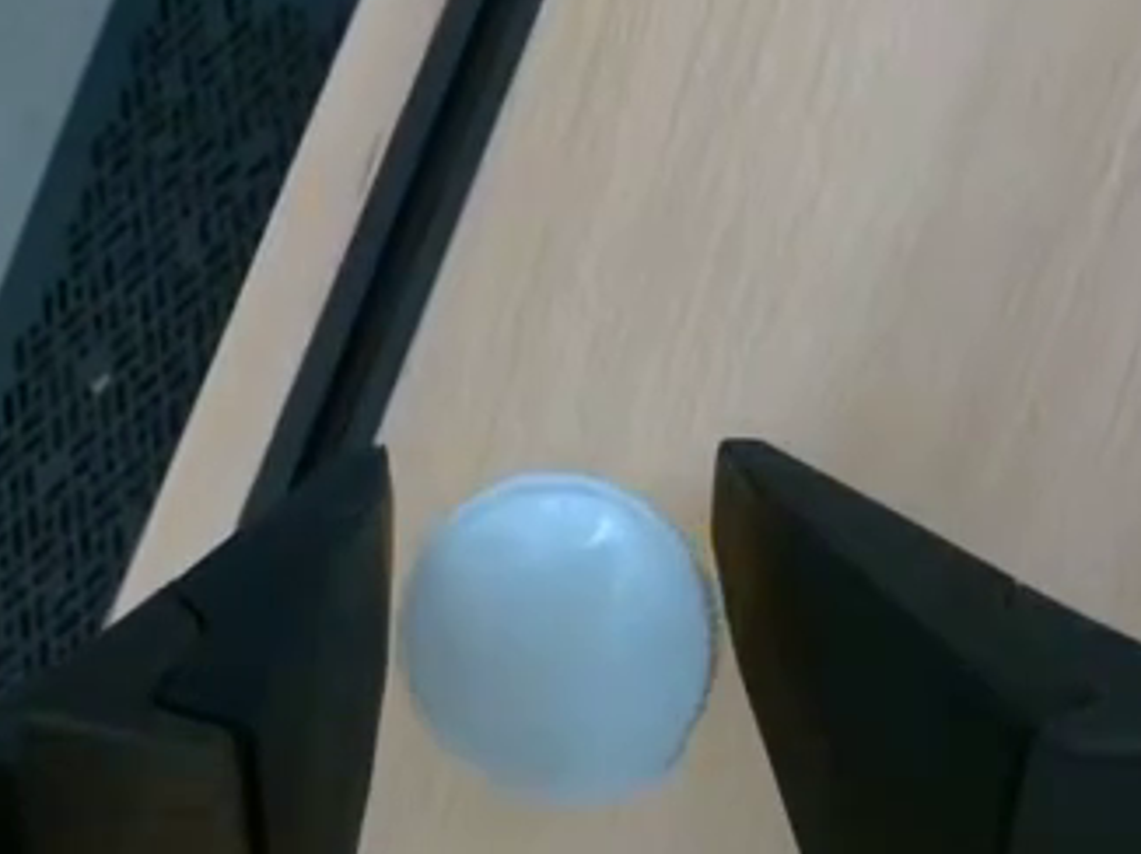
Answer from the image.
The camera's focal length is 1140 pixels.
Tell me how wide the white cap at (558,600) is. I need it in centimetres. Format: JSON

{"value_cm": 2.5}

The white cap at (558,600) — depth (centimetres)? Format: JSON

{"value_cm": 9.0}

